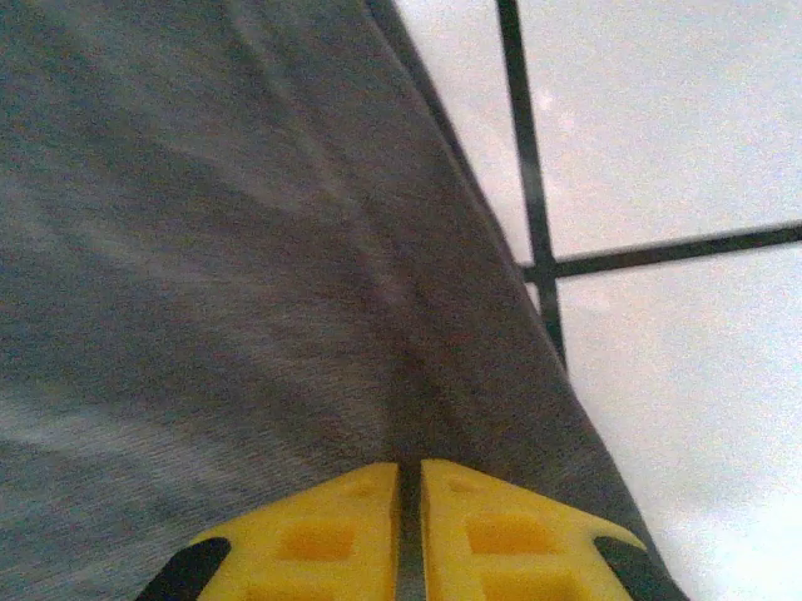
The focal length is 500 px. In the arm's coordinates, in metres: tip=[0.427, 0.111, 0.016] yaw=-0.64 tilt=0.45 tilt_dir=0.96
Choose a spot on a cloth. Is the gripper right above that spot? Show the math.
Cloth: at (263, 293)
Going straight down, the gripper lands at: (411, 483)
Error right in the picture ≈ -0.027 m
Error up in the picture ≈ 0.037 m
Picture right, in the arm's axes = (cos(yaw), sin(yaw)) = (cos(-0.64), sin(-0.64)) = (0.802, -0.597)
Picture up, in the arm's axes = (-sin(yaw), cos(yaw)) = (0.597, 0.802)
Move = error right · picture right + error up · picture up = -0.027 · (0.802, -0.597) + 0.037 · (0.597, 0.802) = (0.000, 0.046) m
New position = tip + move = (0.427, 0.111) + (0.000, 0.046) = (0.427, 0.157) m
Length of the move = √(0.000² + 0.046²) = 0.046 m
Lined up (within 0.02 m)? 0.046 ≥ 0.02, so no
